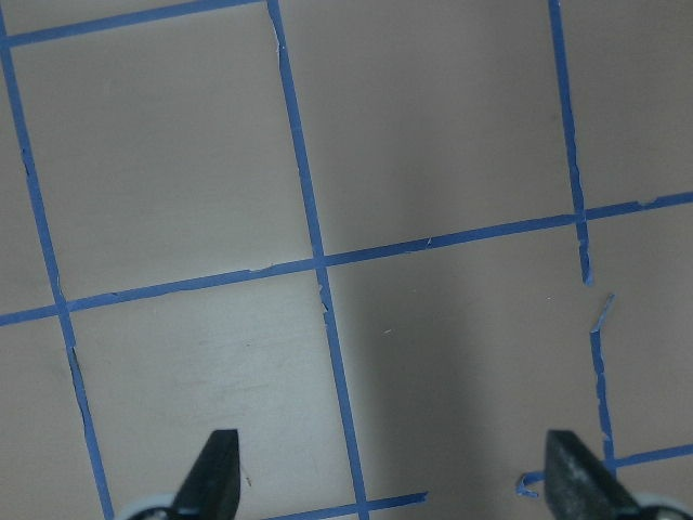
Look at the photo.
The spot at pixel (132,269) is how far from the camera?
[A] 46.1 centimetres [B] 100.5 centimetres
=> A
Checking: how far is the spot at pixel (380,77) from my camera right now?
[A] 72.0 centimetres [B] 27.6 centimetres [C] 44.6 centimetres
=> C
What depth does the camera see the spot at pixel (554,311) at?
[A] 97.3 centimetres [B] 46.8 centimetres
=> B
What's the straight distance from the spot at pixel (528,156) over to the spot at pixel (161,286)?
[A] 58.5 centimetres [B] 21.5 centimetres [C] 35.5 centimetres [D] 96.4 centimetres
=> C
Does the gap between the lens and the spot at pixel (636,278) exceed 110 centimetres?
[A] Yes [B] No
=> B
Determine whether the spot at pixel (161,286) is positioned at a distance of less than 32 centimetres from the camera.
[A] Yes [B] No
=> B
